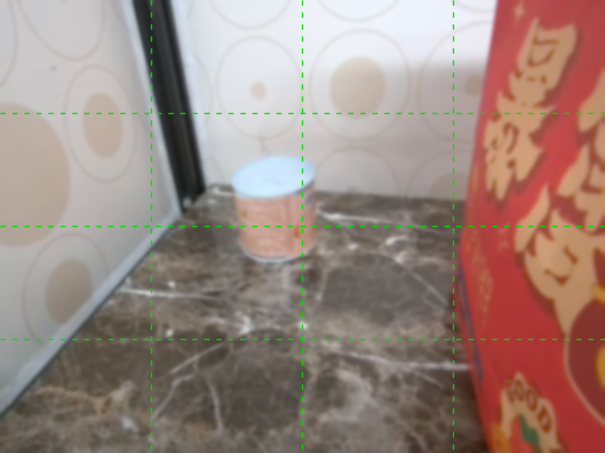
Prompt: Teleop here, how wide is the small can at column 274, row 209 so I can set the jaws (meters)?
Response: 0.070

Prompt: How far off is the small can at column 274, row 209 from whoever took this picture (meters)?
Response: 0.343

